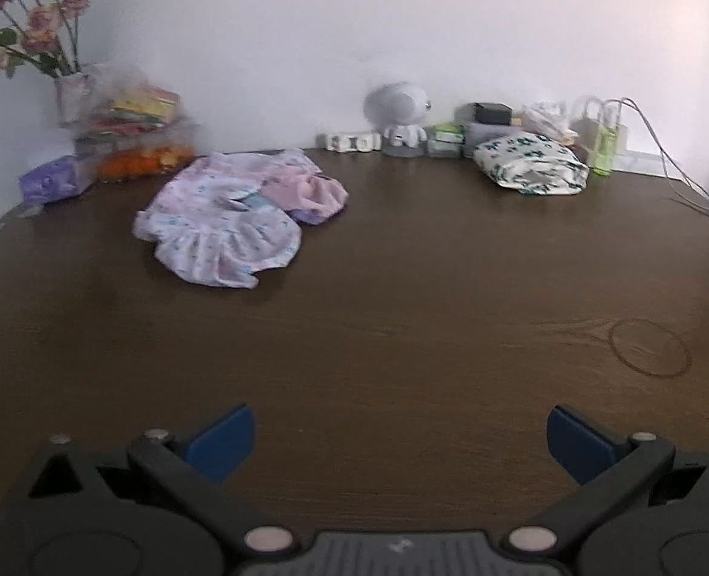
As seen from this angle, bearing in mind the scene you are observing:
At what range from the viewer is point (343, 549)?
56 millimetres

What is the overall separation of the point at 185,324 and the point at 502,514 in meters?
0.301

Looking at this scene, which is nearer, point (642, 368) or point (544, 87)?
point (642, 368)

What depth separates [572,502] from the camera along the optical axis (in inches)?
2.50

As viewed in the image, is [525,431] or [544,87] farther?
[544,87]

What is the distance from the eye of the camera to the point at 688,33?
596 millimetres

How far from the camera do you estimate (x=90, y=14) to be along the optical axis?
29.67 inches

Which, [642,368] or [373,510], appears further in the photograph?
[642,368]

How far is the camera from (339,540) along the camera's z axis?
5.8 centimetres

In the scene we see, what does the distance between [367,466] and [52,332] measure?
0.350 metres

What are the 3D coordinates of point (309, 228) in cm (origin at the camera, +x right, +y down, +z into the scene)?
(-5.4, -7.1, 53.5)

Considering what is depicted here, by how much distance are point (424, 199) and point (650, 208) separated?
1.171ft

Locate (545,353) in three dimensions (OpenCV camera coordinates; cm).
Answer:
(14.7, 5.1, 32.1)

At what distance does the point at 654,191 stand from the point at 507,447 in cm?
62.4

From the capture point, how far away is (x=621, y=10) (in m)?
0.616

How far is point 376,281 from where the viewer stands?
1.392 feet

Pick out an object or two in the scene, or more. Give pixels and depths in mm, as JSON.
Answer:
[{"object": "tissue pack", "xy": [48, 179], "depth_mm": 718}]

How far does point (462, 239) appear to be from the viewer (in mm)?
493
